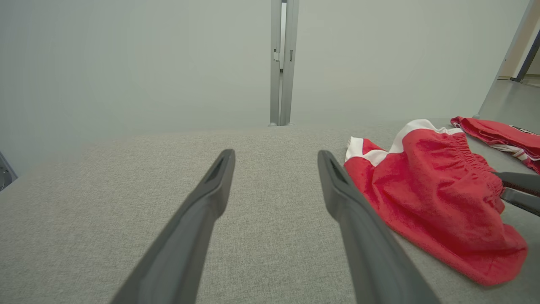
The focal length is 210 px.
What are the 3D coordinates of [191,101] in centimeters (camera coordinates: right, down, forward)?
(-27.4, -15.2, 71.3)

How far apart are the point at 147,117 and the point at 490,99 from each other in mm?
1467

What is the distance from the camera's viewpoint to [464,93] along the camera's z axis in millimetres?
866

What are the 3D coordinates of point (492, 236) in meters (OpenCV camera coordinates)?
(0.204, 0.085, 0.177)

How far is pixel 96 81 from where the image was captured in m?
0.633

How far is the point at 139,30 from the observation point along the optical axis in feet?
1.924

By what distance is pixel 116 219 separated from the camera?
0.238 meters

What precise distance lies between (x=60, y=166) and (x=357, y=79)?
852mm

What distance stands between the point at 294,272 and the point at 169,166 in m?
0.241

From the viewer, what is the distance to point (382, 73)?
0.764m

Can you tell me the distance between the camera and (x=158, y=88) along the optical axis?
0.676 m

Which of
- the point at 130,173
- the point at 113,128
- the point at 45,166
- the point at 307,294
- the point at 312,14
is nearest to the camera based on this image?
the point at 307,294

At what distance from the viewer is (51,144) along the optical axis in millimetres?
704

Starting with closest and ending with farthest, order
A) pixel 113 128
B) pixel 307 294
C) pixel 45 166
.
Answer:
pixel 307 294
pixel 45 166
pixel 113 128

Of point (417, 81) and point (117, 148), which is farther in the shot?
point (417, 81)

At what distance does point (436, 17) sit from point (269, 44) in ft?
1.965

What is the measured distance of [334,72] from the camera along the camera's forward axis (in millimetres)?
734

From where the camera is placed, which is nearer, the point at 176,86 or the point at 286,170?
the point at 286,170

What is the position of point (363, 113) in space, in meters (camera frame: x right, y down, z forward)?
(0.381, -0.127, 0.839)

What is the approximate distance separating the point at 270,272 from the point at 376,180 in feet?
0.550

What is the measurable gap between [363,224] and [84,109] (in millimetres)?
898

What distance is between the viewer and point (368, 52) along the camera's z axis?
717mm

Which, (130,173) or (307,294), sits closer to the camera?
(307,294)
